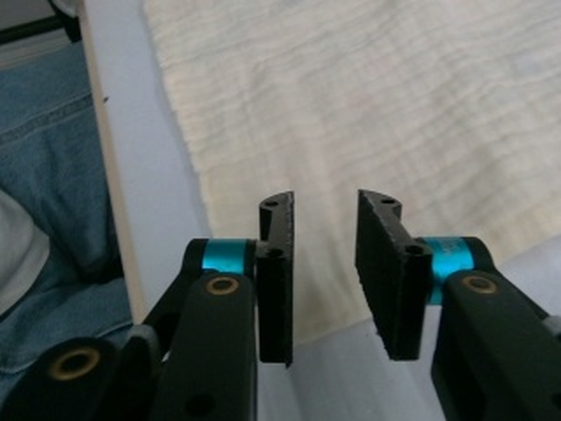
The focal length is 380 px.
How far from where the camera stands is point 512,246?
0.418ft

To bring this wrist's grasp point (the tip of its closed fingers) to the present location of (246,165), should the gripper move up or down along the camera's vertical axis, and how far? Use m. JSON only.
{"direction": "up", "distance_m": 0.025}

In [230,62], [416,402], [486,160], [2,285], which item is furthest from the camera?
[2,285]

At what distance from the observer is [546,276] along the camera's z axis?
12.1 cm

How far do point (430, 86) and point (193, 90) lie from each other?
108 mm

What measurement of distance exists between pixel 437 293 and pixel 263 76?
0.452 ft

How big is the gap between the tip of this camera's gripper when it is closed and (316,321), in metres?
0.032

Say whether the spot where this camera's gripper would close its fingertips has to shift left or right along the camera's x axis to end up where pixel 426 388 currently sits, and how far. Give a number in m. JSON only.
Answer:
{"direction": "right", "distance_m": 0.032}

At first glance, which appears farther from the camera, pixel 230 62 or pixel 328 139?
pixel 230 62

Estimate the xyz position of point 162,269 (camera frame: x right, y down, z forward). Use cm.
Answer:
(-4.4, 2.2, 14.2)

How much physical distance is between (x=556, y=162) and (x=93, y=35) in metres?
0.235

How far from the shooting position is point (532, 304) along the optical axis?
0.066 m

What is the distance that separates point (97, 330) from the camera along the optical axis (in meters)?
0.240

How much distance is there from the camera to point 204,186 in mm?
155

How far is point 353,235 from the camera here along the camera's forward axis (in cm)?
13.6

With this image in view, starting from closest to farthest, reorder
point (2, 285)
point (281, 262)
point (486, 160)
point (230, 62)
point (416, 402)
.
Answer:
point (281, 262) → point (416, 402) → point (486, 160) → point (230, 62) → point (2, 285)

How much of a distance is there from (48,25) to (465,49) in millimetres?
1406

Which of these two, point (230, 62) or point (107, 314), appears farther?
point (107, 314)

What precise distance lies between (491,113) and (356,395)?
12.2 cm

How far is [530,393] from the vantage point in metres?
0.046

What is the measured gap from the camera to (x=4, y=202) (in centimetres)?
27.1

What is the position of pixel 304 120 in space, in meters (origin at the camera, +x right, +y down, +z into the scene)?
(0.010, -0.039, 0.164)

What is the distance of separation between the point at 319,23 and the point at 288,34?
0.056 feet

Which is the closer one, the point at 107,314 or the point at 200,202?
the point at 200,202

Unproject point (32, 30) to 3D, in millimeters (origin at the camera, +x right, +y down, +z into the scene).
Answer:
(-778, -565, 1200)

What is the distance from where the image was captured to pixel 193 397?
47 millimetres

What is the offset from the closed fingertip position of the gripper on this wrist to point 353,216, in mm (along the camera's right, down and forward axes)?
(16, -4, 28)
